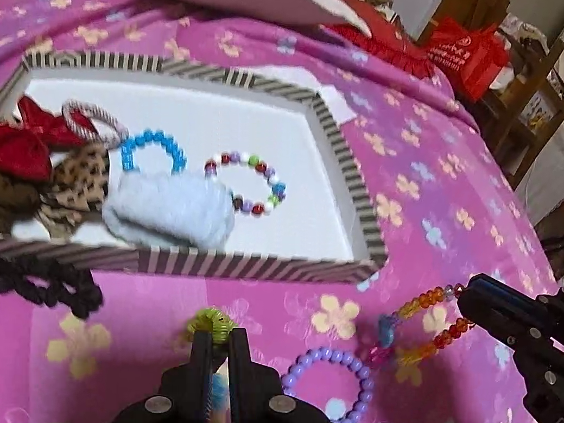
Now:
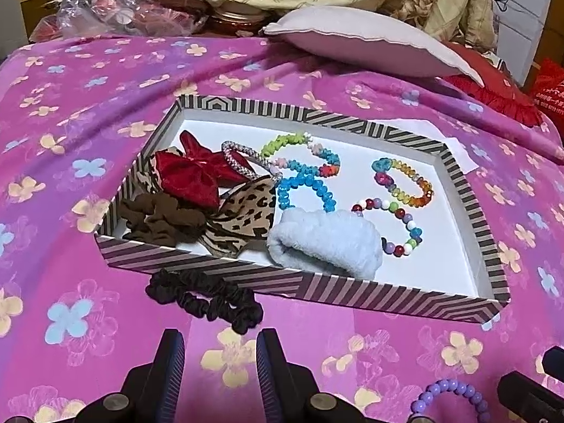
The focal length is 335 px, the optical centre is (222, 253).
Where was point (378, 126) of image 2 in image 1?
[241, 75]
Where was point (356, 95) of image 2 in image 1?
[226, 42]
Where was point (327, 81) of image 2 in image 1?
[195, 28]
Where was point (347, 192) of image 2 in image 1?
[200, 148]
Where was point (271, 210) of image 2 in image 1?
[104, 178]
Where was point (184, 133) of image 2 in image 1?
[22, 97]
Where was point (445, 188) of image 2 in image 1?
[316, 139]
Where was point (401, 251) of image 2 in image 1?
[260, 210]
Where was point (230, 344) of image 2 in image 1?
[74, 331]
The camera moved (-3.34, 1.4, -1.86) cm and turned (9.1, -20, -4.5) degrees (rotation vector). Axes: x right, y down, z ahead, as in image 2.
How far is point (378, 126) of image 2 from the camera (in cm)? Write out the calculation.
Match in image 1: (241, 75)
Lens distortion: too large to triangulate
Depth ≈ 33.6 cm
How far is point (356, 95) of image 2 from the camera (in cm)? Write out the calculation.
Match in image 1: (226, 42)
Lens distortion: too large to triangulate
Depth ≈ 46.6 cm
